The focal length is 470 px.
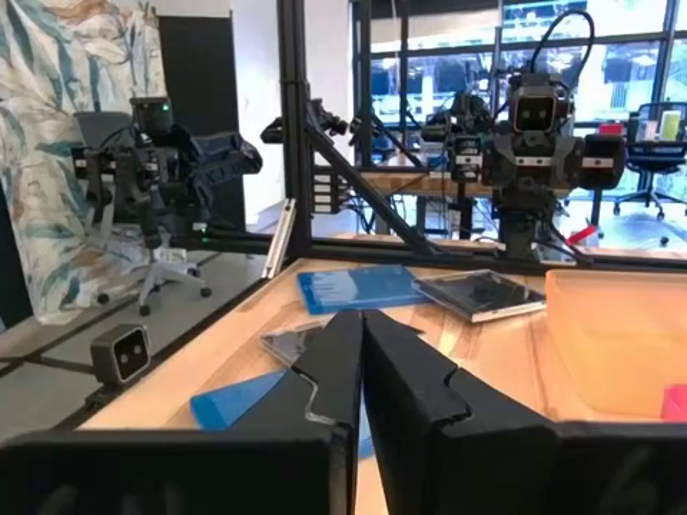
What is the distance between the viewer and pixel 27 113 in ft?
7.674

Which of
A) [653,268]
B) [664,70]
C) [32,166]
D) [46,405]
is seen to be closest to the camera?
[653,268]

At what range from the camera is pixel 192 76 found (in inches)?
133.43

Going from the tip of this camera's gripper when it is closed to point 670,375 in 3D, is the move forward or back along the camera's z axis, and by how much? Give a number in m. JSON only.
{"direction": "forward", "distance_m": 0.270}

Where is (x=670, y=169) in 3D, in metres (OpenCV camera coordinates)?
(2.822, -0.761, 4.120)

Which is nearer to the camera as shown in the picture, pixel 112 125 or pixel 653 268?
pixel 653 268

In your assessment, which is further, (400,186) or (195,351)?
(400,186)

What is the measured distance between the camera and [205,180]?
2.918ft

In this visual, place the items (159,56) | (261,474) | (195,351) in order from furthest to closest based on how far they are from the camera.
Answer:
(159,56)
(195,351)
(261,474)

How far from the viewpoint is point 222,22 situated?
3.308 meters

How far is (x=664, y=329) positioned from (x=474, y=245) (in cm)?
30.9

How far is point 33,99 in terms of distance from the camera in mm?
2356

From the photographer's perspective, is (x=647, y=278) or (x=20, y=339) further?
(x=20, y=339)

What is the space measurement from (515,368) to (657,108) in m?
4.622

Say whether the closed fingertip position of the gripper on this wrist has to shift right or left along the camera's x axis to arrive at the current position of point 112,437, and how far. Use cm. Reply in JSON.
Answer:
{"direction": "left", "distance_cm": 2.3}

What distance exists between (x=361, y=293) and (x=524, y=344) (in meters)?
0.220

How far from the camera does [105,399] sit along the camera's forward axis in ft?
1.375

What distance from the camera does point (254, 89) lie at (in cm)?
365.1

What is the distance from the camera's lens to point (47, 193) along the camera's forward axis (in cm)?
252.3

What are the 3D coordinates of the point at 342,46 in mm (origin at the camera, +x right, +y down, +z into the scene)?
(-8, -1438, 3178)

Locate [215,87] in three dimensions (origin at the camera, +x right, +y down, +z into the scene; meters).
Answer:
(-0.950, -1.255, 3.415)

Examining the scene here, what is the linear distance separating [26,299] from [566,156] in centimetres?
277.2

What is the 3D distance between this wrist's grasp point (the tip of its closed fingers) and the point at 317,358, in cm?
3.3

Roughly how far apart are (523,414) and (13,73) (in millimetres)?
2892

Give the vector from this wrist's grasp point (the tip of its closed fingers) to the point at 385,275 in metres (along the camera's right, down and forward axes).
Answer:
(0.057, 0.008, 0.600)

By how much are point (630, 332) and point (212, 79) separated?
343.5cm

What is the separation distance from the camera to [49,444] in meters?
0.033
